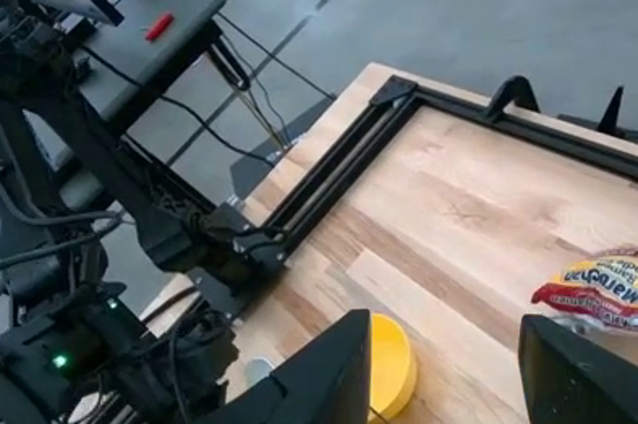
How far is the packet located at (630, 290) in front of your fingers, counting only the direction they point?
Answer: 30.4 centimetres ahead.
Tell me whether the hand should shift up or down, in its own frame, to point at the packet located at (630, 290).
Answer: The gripper should go down.
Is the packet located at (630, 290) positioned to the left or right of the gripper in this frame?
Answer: right
